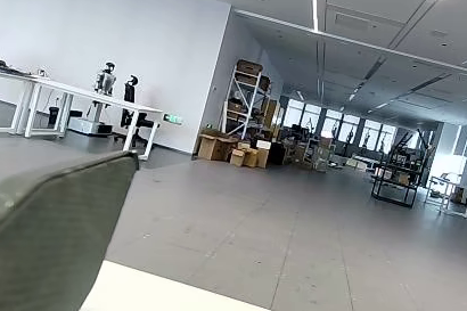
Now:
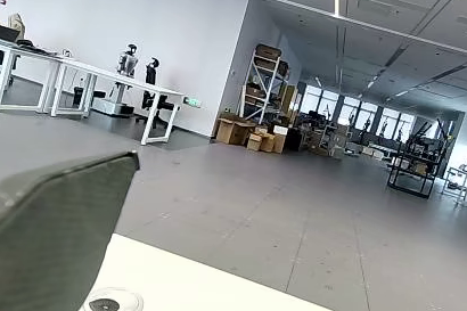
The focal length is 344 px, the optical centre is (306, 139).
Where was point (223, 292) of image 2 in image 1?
[198, 308]
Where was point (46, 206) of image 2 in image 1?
on the gripper
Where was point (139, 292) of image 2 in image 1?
out of view
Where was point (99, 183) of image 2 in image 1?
on the gripper
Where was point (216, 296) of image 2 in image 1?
out of view
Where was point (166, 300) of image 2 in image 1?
out of view
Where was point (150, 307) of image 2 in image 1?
out of view
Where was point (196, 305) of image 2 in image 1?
out of view
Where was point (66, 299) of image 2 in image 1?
on the gripper
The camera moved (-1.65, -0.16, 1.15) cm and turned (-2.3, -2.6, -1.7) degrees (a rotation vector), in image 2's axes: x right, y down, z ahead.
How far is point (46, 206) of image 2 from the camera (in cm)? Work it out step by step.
Match in image 1: it moves with the camera, so can't triangulate
Estimated depth ≈ 5.8 cm
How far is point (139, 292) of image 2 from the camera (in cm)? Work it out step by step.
Match in image 1: out of view, so can't triangulate
Estimated depth ≈ 39.0 cm
